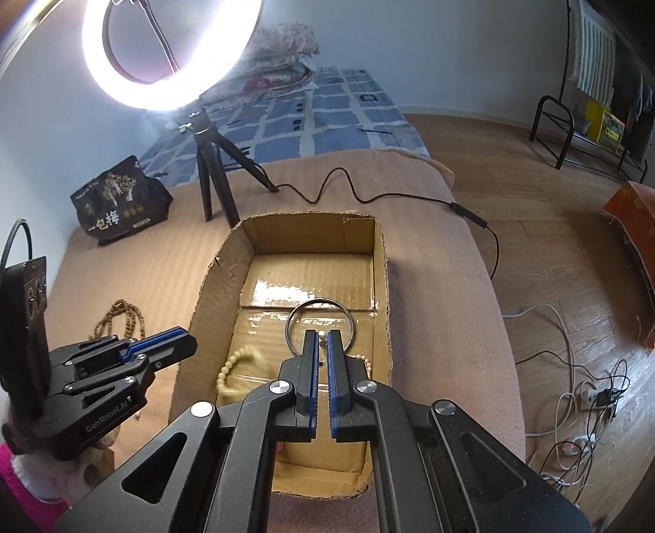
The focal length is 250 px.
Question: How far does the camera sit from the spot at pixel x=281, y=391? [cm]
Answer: 7.9 centimetres from the camera.

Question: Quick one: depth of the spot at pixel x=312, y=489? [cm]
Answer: Looks like 13.4 centimetres.

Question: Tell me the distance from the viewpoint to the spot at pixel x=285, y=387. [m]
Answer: The spot at pixel x=285, y=387 sits about 0.081 metres away.

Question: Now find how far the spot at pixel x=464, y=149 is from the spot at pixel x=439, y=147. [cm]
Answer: Straight line: 14.2 centimetres.

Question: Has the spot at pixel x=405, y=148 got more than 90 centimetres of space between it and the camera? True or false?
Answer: false

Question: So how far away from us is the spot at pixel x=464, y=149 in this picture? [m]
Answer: Somewhere near 1.000 metres.

